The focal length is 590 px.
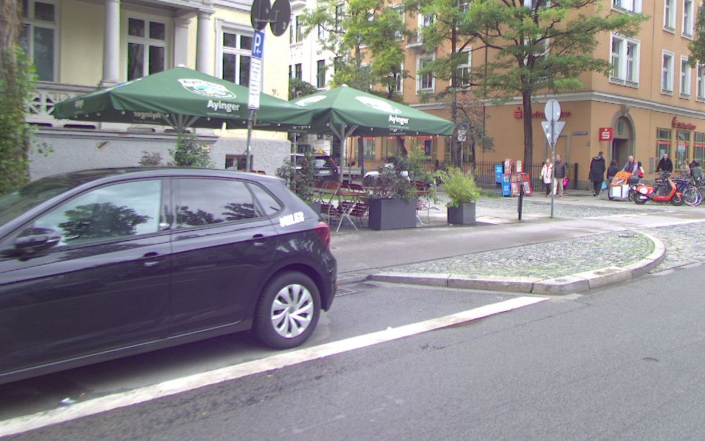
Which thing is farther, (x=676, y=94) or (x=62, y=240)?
(x=676, y=94)

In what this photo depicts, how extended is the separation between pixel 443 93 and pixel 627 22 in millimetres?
9198

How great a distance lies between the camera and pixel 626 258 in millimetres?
8752

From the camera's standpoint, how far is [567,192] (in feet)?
88.8

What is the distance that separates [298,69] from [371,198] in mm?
40668

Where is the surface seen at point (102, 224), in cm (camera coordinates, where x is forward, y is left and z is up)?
(398, 168, -2)

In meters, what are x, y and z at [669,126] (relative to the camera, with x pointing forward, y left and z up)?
(35.34, -19.43, 5.55)

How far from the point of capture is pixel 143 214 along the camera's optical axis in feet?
13.5

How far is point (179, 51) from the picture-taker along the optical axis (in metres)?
15.6

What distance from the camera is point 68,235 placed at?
12.6 feet

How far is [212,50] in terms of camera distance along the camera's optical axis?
16307mm

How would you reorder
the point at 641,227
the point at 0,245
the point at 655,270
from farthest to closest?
1. the point at 641,227
2. the point at 655,270
3. the point at 0,245

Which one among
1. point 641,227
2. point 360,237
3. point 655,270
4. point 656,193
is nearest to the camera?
point 655,270

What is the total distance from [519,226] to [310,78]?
3827 cm

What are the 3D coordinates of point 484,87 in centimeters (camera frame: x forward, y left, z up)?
(2836, -650, 630)

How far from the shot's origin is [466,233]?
36.9 ft

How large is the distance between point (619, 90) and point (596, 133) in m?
3.20

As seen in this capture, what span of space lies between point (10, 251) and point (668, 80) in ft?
129

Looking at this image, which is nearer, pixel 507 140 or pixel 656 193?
pixel 656 193

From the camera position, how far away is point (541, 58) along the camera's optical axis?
26853mm

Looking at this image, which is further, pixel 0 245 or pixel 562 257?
pixel 562 257

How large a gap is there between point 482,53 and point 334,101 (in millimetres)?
26360

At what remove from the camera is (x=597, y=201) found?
22.4 metres
